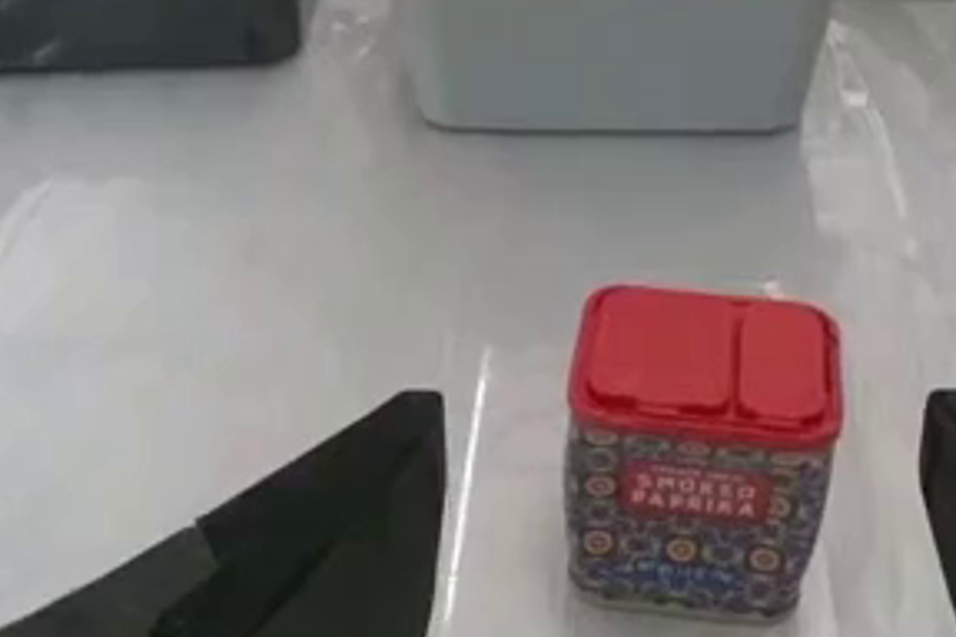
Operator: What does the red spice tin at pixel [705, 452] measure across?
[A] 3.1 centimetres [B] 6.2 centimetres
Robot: B
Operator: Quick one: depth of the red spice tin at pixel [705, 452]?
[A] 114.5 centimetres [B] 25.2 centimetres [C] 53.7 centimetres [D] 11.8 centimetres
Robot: B
